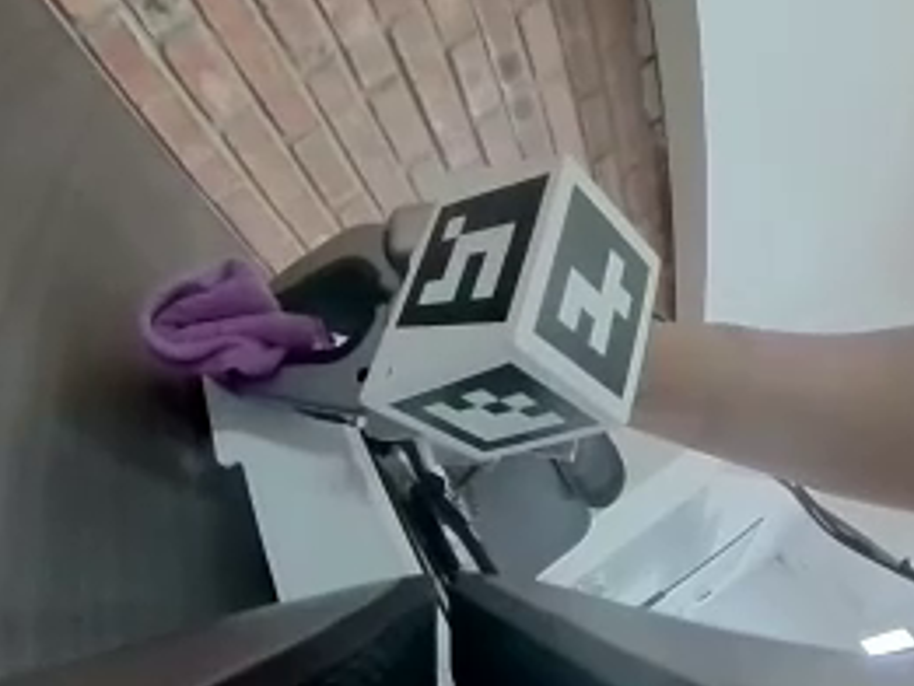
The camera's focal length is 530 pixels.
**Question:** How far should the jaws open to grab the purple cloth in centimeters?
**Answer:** 6.2

